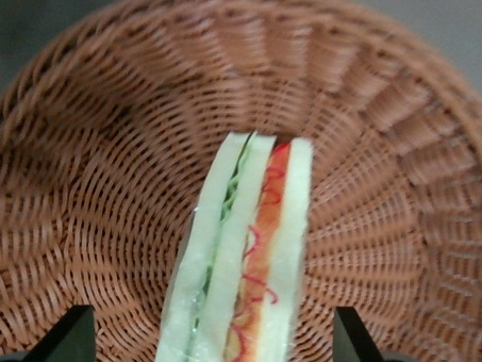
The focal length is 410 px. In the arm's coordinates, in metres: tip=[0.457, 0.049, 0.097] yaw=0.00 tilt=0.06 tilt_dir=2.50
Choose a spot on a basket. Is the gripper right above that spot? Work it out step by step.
Basket: pixel (89, 162)
Where the gripper would land: (219, 318)
Error right in the picture: about -0.086 m
Error up in the picture: about 0.057 m
Picture right, in the arm's axes = (cos(yaw), sin(yaw)) = (cos(0.00), sin(0.00)) = (1.000, 0.000)
Picture up, in the arm's axes = (-sin(yaw), cos(yaw)) = (0.000, 1.000)
Move = error right * picture right + error up * picture up = -0.086 * (1.000, 0.000) + 0.057 * (0.000, 1.000) = (-0.086, 0.057) m
Goal = tip + move = (0.457, 0.049) + (-0.086, 0.057) = (0.371, 0.106) m
Length of the move = sqrt((-0.086)^2 + 0.057^2) = 0.103 m
Lined up (within 0.02 m)? 0.103 >= 0.02, so no
